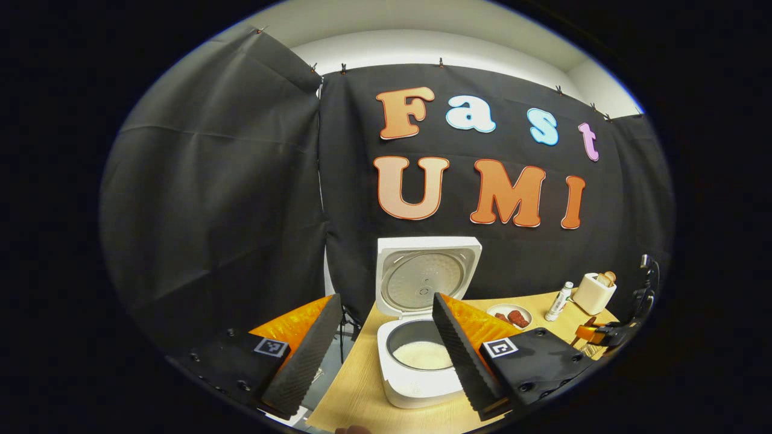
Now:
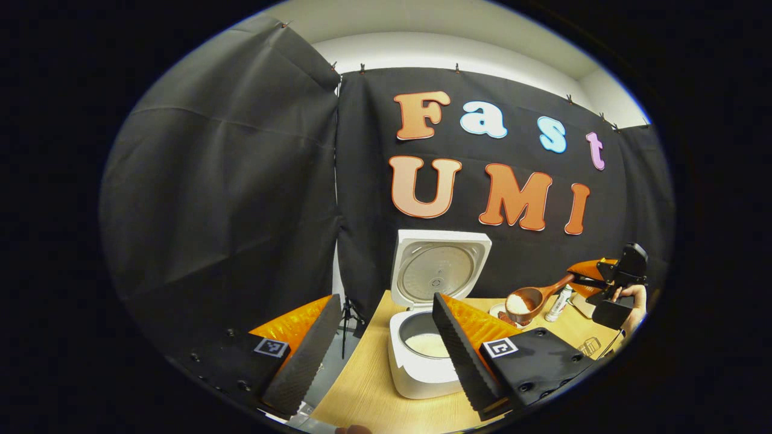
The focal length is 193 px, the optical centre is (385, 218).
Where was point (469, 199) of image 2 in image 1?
[459, 197]
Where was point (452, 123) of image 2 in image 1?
[437, 120]
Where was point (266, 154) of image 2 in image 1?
[243, 163]
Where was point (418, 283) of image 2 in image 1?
[405, 292]
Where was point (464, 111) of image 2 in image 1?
[450, 106]
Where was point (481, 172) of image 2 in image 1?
[470, 169]
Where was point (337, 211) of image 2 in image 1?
[324, 216]
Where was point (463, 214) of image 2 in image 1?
[453, 214]
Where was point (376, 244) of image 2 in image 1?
[366, 248]
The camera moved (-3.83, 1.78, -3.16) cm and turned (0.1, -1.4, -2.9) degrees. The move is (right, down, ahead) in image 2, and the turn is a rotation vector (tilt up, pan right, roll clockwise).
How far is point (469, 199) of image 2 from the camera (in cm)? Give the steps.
Match in image 1: (459, 197)
Lens distortion: small
With the camera's turn undone = (459, 197) rotated by (-0.1, 1.4, 2.9) degrees = (465, 201)
Parallax in x = 465 − 469 = -4 px, too small to triangulate
Depth ≈ 81.4 cm
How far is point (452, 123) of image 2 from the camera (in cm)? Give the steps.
Match in image 1: (437, 120)
Lens distortion: too large to triangulate
Depth ≈ 78.3 cm
